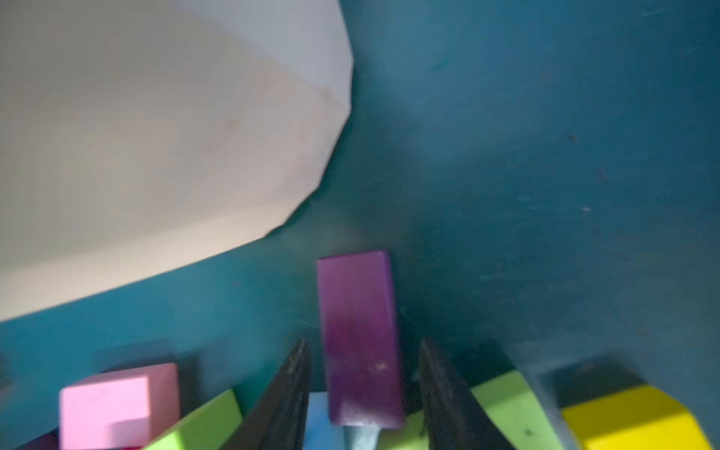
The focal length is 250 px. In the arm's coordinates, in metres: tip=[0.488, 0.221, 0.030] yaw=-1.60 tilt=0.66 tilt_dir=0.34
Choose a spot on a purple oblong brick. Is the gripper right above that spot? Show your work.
Purple oblong brick: pixel (357, 330)
Going straight down, the gripper lands at: (361, 356)
Offset right in the picture ≈ -0.001 m
Offset up in the picture ≈ 0.009 m
Picture right, in the arm's axes = (cos(yaw), sin(yaw)) = (cos(-1.60), sin(-1.60)) = (-0.029, -1.000)
Picture up, in the arm's axes = (-sin(yaw), cos(yaw)) = (1.000, -0.029)
Move = offset right * picture right + offset up * picture up = -0.001 * (-0.029, -1.000) + 0.009 * (1.000, -0.029) = (0.009, 0.001) m
Target = tip + move = (0.488, 0.221) + (0.009, 0.001) = (0.497, 0.222) m
Length of the move = sqrt(0.009^2 + 0.001^2) = 0.009 m
Lined up (within 0.02 m)? 0.009 < 0.02, so yes
